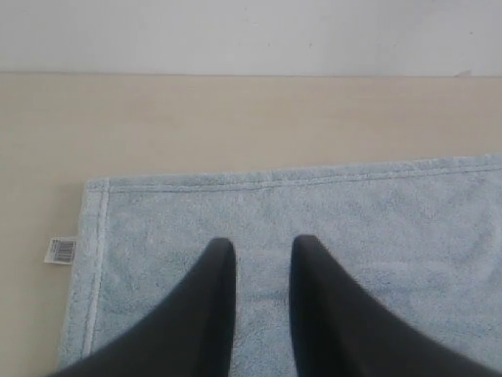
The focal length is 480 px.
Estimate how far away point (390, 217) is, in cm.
44.5
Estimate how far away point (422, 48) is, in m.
0.597
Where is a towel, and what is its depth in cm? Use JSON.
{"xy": [392, 217], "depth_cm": 44.5}
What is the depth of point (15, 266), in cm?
39.0
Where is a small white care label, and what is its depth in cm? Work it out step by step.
Location: (61, 249)
Edge pixels: (48, 249), (74, 251)
Apparent span = √((74 − 48)² + (251 − 249)²) = 26 px
Physical span ≈ 2.2 cm
Depth = focal length × physical span / apparent span = 480 × 2.2 / 26 = 40.6 cm
